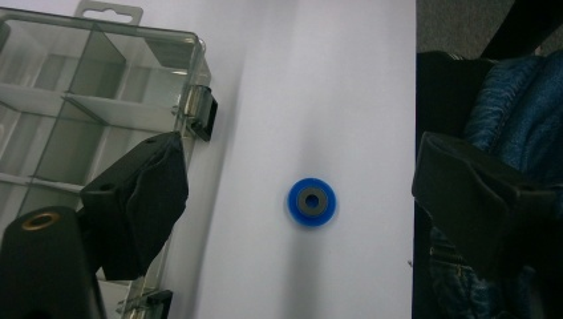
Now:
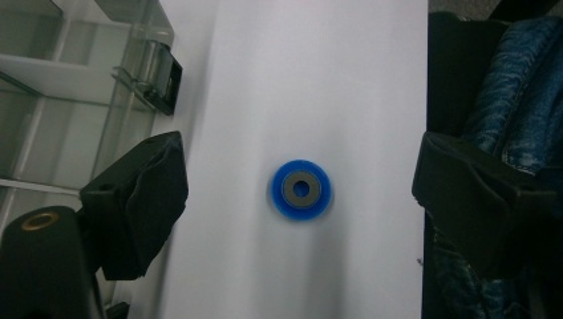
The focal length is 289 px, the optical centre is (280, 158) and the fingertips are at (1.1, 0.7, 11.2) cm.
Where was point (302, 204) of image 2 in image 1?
[313, 213]
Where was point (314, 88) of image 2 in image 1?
[323, 119]
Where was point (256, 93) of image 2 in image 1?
[276, 124]
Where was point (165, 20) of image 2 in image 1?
[206, 67]
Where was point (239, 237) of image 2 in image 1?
[261, 240]
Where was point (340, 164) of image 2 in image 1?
[344, 181]
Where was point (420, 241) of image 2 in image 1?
[410, 246]
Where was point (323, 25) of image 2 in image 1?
[331, 68]
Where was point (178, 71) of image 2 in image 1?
[215, 106]
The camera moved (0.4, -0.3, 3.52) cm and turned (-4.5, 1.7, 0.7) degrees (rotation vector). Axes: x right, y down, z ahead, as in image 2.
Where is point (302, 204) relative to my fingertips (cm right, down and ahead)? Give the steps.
Match in image 1: (313, 213)
Lens distortion: small
With the camera's turn undone = (313, 213) rotated by (4.5, -1.7, -0.7) degrees = (305, 189)
Shift in y = 189 − 204 = -15 px
Pixels from centre = 189 − 158 = 31 px
Depth = (focal length × move down − pixels from centre × move ahead) / shift = (289 × (-0.3) − 31 × 3.52) / (-15) = (-86.7 − 109.12) / (-15) = -195.82 / (-15) = 13.1 cm
Right of the camera = (x − centre x) × depth / focal length = (302 − 280) × 13.1 / 289 = 1.0 cm
Down from the camera = (y − centre y) × depth / focal length = (204 − 158) × 13.1 / 289 = 2.1 cm
Offset = (right, down, depth) − fingertips = (1.0, 2.1, 13.1) − (1.1, 0.7, 11.2) = (-0.1, 1.4, 1.9) cm
Would closing now pinch that exact spot? no
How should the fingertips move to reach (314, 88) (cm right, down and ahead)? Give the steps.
Match in image 1: (323, 119)
Lens distortion: small
With the camera's turn undone = (323, 119) rotated by (4.5, -1.7, -0.7) degrees = (314, 95)
Shift in y = 95 − 88 = 7 px, too small to triangulate
Estimated depth ≈ 15.7 cm
Right of the camera = (x − centre x) × depth / focal length = (314 − 280) × 15.7 / 289 = 1.8 cm
Down from the camera = (y − centre y) × depth / focal length = (88 − 158) × 15.7 / 289 = -3.8 cm
Offset = (right, down, depth) − fingertips = (1.8, -3.8, 15.7) − (1.1, 0.7, 11.2) = (0.7, -4.5, 4.5) cm
Would closing now pinch that exact spot? no
